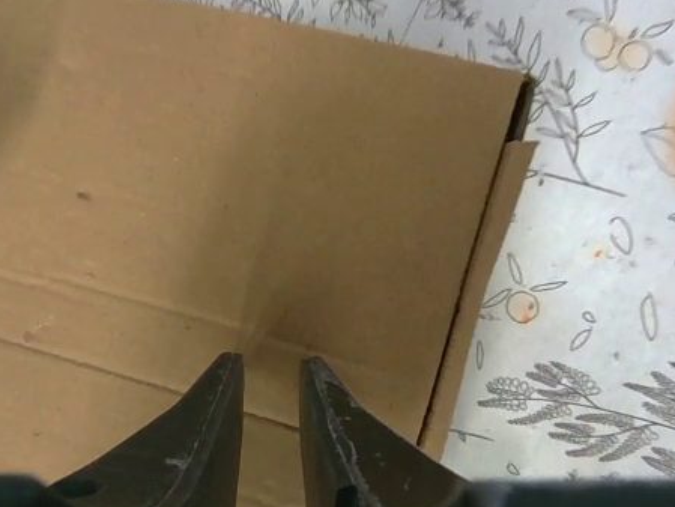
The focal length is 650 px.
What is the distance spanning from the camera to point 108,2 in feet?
0.502

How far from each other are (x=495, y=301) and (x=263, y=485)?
0.290 feet

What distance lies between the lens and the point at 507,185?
14.8cm

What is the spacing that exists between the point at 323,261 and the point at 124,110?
59mm

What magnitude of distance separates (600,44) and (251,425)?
5.60 inches

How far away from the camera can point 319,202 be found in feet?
0.491

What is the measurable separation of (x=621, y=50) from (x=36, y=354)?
178mm

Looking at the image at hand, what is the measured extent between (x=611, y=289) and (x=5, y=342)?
166 millimetres

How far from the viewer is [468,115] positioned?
0.485 ft

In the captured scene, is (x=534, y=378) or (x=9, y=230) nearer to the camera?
(x=9, y=230)

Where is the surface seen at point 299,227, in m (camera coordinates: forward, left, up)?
(0.150, 0.009, 0.006)

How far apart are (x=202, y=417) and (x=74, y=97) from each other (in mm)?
92

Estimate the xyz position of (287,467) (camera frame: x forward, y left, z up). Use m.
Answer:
(0.151, 0.012, -0.050)

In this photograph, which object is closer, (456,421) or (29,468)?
(29,468)

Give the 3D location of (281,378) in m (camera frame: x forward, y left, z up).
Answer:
(0.150, 0.013, -0.029)

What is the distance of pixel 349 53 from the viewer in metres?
0.150

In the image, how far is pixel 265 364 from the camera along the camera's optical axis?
15.0 centimetres

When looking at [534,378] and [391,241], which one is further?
[534,378]

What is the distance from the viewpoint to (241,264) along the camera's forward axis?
151mm

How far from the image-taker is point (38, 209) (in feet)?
0.503

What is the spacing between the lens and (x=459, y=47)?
0.195 m
